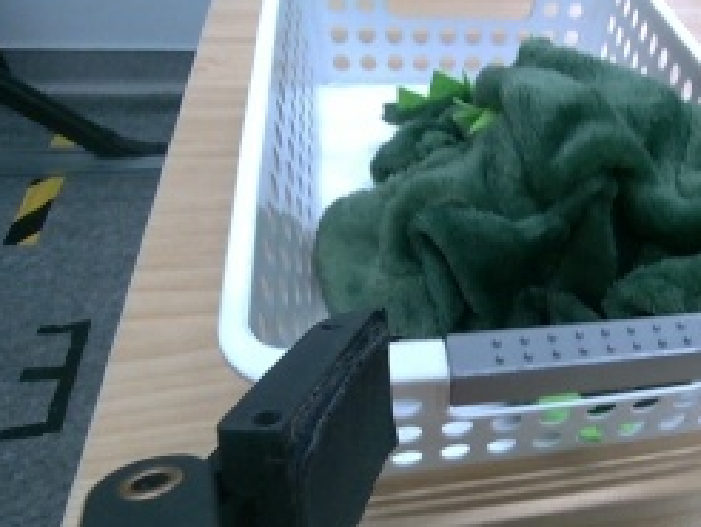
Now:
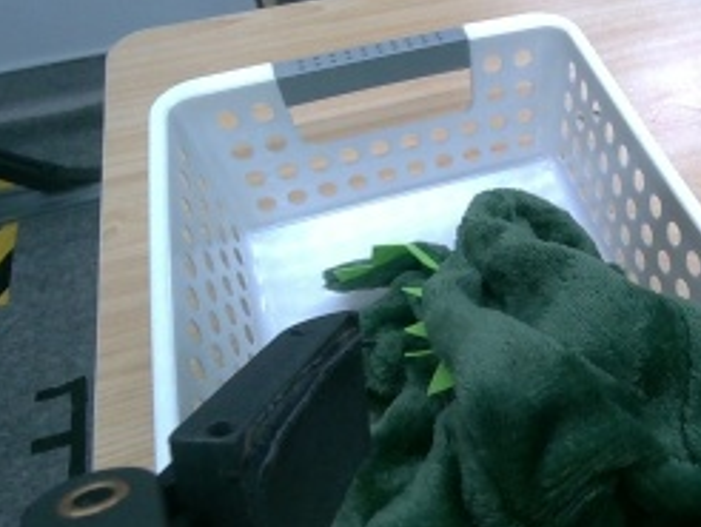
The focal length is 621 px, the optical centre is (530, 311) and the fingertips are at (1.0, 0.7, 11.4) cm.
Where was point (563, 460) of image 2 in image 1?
[578, 149]
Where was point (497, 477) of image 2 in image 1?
[523, 150]
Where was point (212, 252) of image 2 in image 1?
[296, 84]
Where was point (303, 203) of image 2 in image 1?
[371, 71]
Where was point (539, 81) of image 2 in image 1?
[590, 7]
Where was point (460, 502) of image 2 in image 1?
[486, 182]
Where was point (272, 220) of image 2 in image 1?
[342, 79]
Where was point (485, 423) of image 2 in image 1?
[523, 106]
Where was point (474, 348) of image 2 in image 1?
[519, 73]
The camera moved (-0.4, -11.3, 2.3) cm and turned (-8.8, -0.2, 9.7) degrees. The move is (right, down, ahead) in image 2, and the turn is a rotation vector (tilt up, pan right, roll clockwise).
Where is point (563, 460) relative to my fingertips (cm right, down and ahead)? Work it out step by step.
Same point in image 1: (578, 149)
Lens distortion: small
Without the rotation = (578, 149) rotated by (8.8, 0.2, -9.7) degrees = (545, 36)
Shift in y = 36 - 460 = -424 px
Pixels from centre = 36 - 311 = -275 px
Depth = (focal length · move down - pixels from centre · move ahead) / shift = (621 · (-11.3) - (-275) · 2.3) / (-424) = (-7017.3 - (-632.5)) / (-424) = -6384.8 / (-424) = 15.1 cm
Right of the camera = (x - centre x) · depth / focal length = (563 - 530) · 15.1 / 621 = 0.8 cm
Down from the camera = (y - centre y) · depth / focal length = (460 - 311) · 15.1 / 621 = 3.6 cm
Offset = (right, down, depth) - fingertips = (0.8, 3.6, 15.1) - (1.0, 0.7, 11.4) = (-0.2, 2.9, 3.7) cm
Is that point where the fingertips would close? no
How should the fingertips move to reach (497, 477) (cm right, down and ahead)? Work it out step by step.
Same point in image 1: (523, 150)
Lens distortion: small
Without the rotation = (523, 150) rotated by (8.8, 0.2, -9.7) degrees = (488, 47)
Shift in y = 47 - 477 = -430 px
Pixels from centre = 47 - 311 = -264 px
Depth = (focal length · move down - pixels from centre · move ahead) / shift = (621 · (-11.3) - (-264) · 2.3) / (-430) = (-7017.3 - (-607.2)) / (-430) = -6410.1 / (-430) = 14.9 cm
Right of the camera = (x - centre x) · depth / focal length = (497 - 530) · 14.9 / 621 = -0.8 cm
Down from the camera = (y - centre y) · depth / focal length = (477 - 311) · 14.9 / 621 = 4.0 cm
Offset = (right, down, depth) - fingertips = (-0.8, 4.0, 14.9) - (1.0, 0.7, 11.4) = (-1.8, 3.3, 3.5) cm
Is that point where the fingertips would close? no
